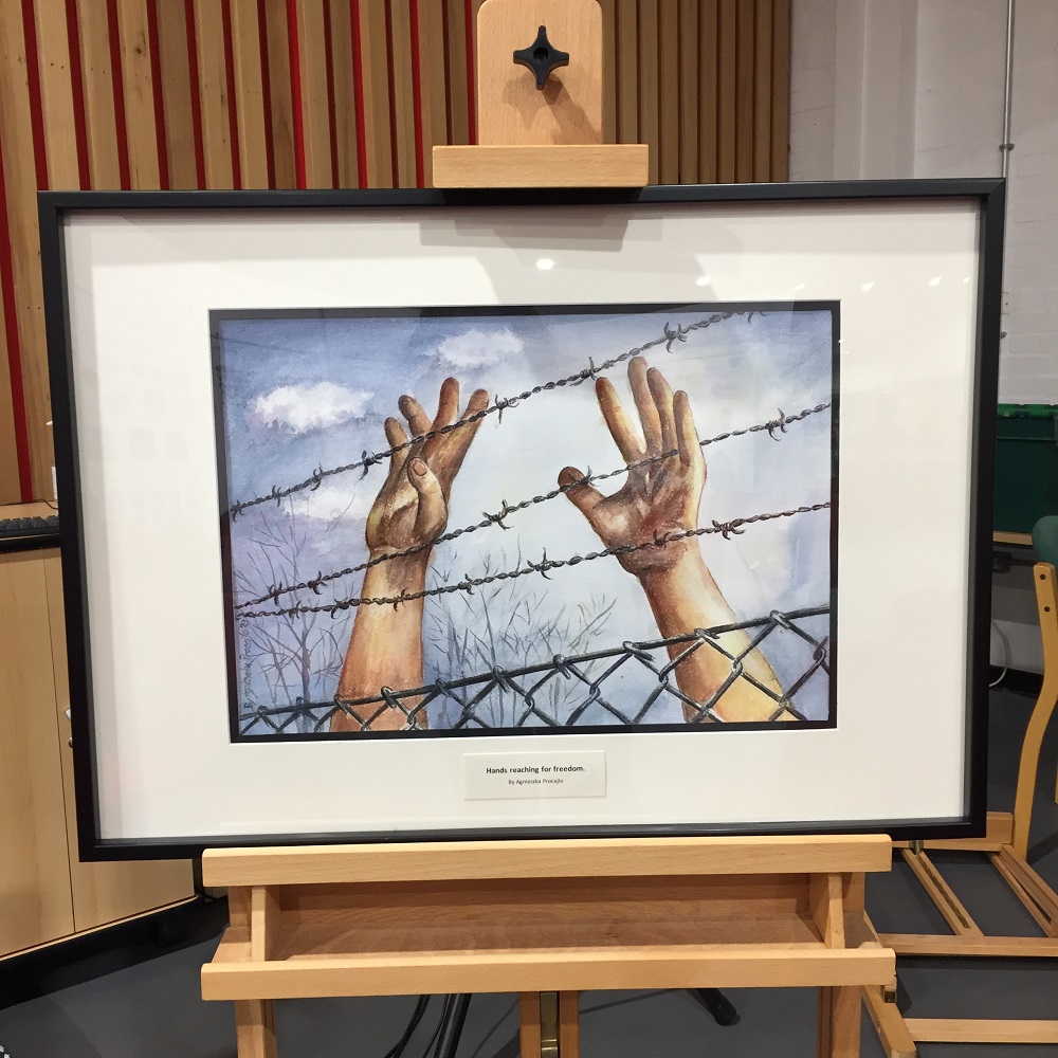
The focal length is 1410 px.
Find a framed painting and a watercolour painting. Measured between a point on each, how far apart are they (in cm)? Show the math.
Framed painting: pixel (522, 507), depth ≈ 107.2 cm
Watercolour painting: pixel (528, 518), depth ≈ 107.3 cm
Gap across the image ≈ 1.0 cm
Depth gap = 107.3 − 107.2 = 0.1 cm
Total distance = √(gap across the image² + depth gap²) = √(1.0² + 0.1²) = 1.0 cm
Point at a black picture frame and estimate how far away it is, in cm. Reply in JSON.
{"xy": [469, 208], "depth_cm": 103.5}
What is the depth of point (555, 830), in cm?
106.7
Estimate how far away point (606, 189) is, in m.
1.036
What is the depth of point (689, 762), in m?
1.076
